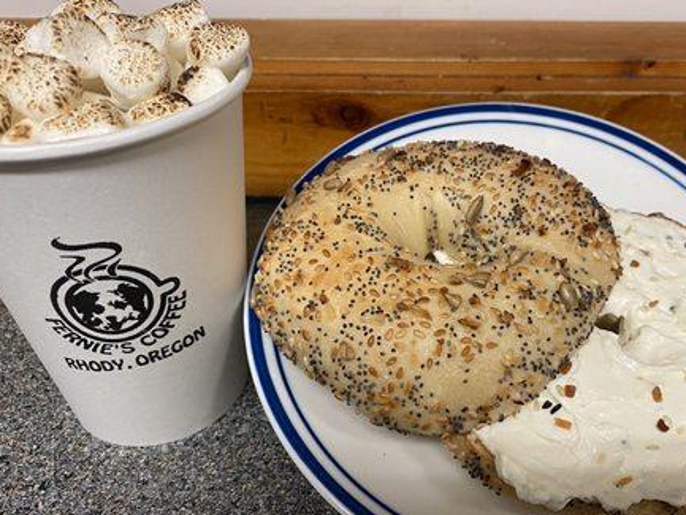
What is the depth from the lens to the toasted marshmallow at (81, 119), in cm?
16.5
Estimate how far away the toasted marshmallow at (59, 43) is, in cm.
18.5
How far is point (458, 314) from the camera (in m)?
0.218
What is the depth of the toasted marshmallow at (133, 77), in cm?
17.8
